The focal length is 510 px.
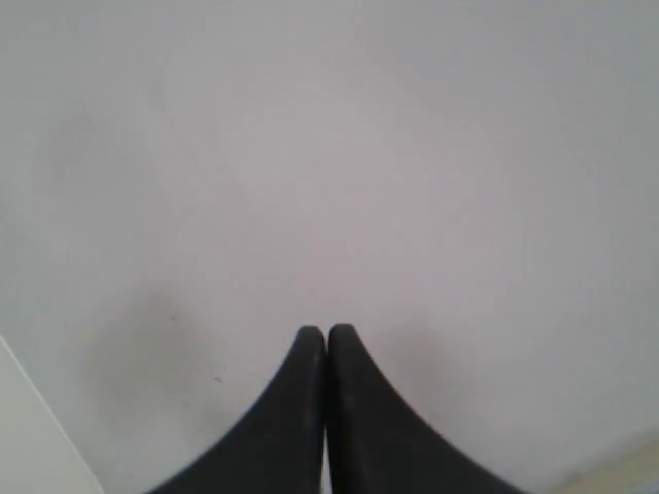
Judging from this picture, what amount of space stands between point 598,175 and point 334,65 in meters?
0.356

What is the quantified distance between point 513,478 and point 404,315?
0.268 m

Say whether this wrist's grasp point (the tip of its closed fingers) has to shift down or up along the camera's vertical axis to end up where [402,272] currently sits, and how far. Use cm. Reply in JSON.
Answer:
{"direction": "down", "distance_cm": 3.5}

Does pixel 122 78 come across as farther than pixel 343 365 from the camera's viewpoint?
Yes

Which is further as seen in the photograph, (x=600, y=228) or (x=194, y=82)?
(x=194, y=82)

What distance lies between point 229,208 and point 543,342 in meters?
0.478

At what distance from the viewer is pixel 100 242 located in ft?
2.881

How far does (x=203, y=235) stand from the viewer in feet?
2.623

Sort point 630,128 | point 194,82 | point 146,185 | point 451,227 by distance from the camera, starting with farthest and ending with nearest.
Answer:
point 146,185 > point 194,82 > point 451,227 > point 630,128

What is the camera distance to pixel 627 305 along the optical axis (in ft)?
2.019

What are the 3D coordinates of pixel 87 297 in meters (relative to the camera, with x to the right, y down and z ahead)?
(-0.431, 0.130, 0.914)

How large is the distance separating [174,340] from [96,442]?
0.323 m

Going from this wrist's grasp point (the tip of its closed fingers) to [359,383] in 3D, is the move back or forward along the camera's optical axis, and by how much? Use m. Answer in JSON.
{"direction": "back", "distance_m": 0.031}

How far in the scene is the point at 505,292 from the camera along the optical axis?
0.666 metres

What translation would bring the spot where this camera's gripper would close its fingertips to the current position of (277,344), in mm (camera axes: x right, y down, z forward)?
(-80, 158, 688)

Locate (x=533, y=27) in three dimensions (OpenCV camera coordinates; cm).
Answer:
(23.7, -22.8, 59.0)

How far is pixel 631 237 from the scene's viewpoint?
59.9cm

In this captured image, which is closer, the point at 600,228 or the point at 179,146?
the point at 600,228

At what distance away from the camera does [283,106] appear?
724 mm

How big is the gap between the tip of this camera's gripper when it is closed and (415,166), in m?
0.578

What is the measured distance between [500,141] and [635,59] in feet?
0.532

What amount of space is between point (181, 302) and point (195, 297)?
0.088 ft

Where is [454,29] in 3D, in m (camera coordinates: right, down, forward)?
(0.154, -0.238, 0.620)

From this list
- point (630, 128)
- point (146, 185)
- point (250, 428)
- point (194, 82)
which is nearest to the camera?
point (250, 428)

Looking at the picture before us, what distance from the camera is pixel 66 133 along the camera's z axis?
0.867 m

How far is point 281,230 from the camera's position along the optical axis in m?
0.762

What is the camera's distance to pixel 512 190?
0.637 m
